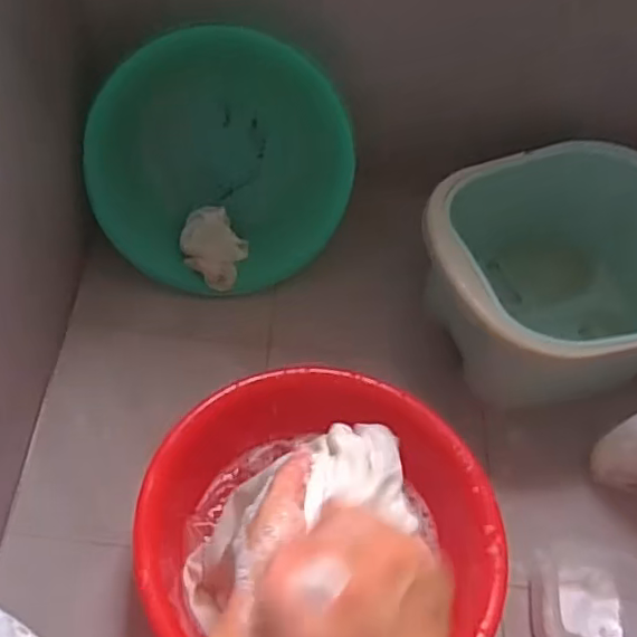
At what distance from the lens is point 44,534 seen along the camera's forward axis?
79.8 cm

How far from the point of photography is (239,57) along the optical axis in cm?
95.7

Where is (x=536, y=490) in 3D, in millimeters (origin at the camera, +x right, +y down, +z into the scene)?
(282, 223, 903)

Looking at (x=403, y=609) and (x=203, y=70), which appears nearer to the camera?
(x=403, y=609)

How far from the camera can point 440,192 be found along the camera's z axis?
0.89 meters

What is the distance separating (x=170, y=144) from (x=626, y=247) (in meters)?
0.65

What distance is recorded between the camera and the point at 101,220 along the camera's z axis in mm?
924

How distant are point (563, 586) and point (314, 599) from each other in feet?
1.85

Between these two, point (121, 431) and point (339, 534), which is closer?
point (339, 534)

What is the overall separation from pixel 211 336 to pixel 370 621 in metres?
0.67

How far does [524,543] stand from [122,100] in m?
0.77

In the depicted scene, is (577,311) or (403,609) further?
(577,311)

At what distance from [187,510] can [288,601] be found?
0.45 m

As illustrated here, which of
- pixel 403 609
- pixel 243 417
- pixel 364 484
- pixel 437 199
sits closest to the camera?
pixel 403 609

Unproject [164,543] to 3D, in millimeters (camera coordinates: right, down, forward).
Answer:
(-167, 244, 722)

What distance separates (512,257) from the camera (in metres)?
1.04

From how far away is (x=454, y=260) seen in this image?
32.27 inches

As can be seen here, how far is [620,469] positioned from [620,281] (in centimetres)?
28.2

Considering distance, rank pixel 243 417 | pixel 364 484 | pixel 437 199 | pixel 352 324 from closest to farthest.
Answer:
pixel 364 484, pixel 243 417, pixel 437 199, pixel 352 324

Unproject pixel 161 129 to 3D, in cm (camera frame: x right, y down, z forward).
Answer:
(-22.1, -26.5, 95.3)

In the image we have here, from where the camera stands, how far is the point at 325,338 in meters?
0.99

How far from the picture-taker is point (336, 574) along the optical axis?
1.135ft

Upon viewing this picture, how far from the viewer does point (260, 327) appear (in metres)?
0.97
